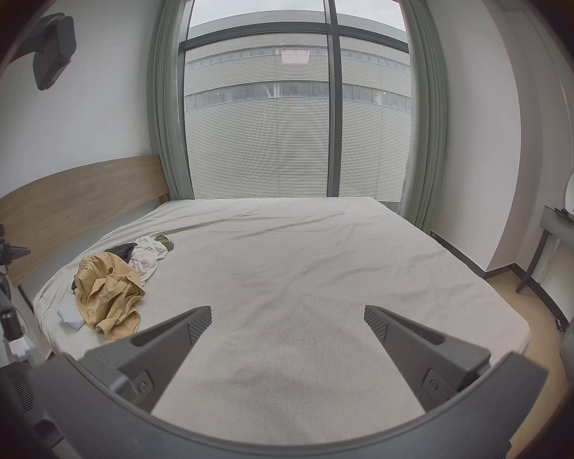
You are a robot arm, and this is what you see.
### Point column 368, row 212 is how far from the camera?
I'd say 101.1 cm.

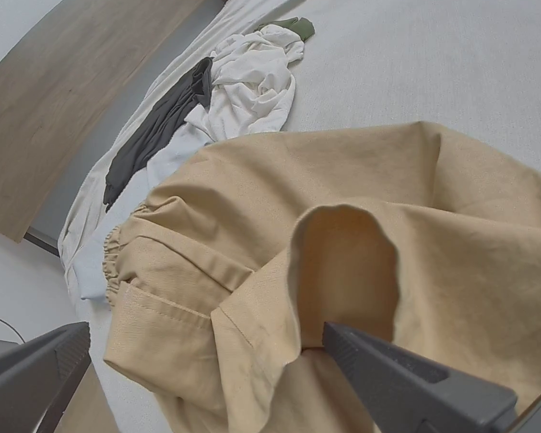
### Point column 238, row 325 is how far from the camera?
I'd say 11.5 cm.

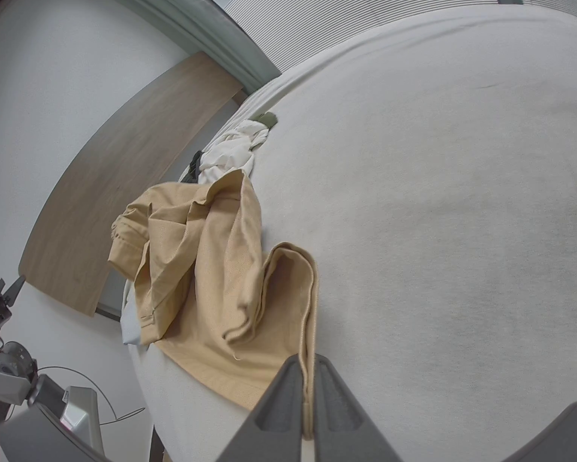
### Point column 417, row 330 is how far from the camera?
I'd say 7.0 cm.

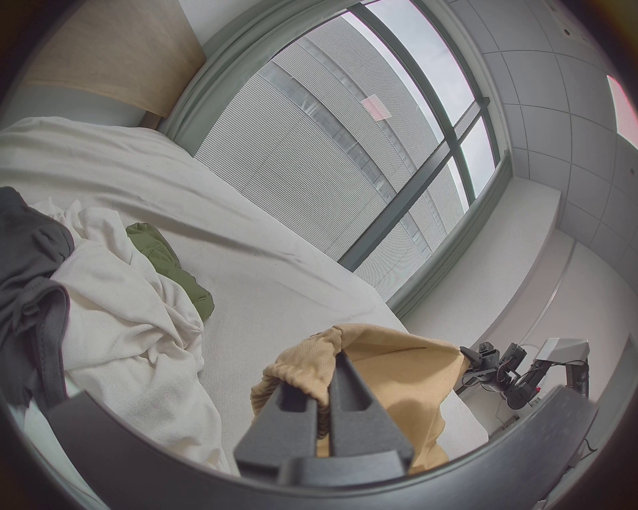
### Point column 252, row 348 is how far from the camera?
I'd say 21.0 cm.

